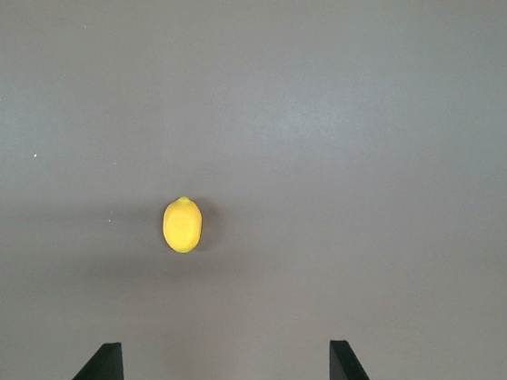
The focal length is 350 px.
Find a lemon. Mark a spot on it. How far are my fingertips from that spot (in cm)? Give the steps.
Where the fingertips would meet: pixel (226, 347), depth ≈ 16.4 cm
Lemon: pixel (183, 218), depth ≈ 55.6 cm
Forward = object depth - fingertip depth = 55.6 - 16.4 = 39.2 cm
Right of the fingertips ≈ -9.2 cm
Down from the fingertips ≈ -6.1 cm
Distance = √(forward² + right² + down²) = √(39.2² + (-9.2)² + (-6.1)²) = 40.7 cm
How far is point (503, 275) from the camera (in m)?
0.629
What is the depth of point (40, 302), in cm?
63.0
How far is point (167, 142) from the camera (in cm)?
58.0
